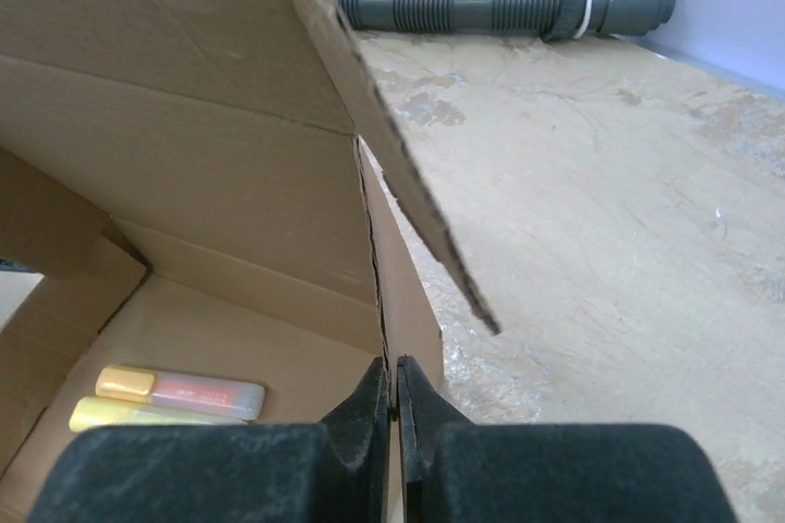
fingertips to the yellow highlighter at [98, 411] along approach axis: 58 mm
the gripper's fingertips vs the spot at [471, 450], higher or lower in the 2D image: Higher
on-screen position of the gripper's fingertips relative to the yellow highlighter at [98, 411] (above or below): Above
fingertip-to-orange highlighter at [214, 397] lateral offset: Left by 118 mm
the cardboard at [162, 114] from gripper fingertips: 101 mm
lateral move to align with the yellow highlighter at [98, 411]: Left by 193 mm
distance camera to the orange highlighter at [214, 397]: 302 mm
